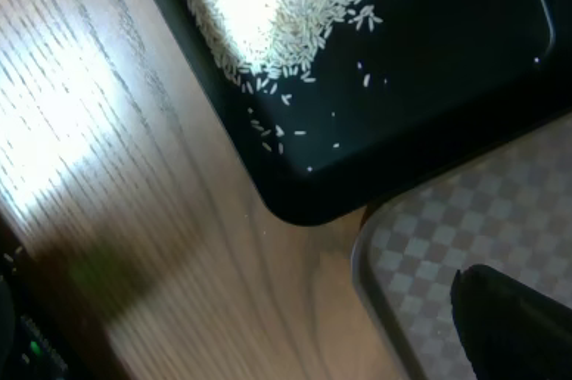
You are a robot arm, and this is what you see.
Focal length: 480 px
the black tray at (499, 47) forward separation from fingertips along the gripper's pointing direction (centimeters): 17.5
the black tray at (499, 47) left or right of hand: right
